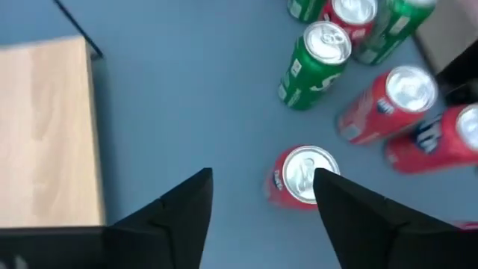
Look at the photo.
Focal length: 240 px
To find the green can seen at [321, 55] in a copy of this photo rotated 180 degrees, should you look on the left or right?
Left
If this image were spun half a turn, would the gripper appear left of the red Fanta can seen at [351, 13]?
No
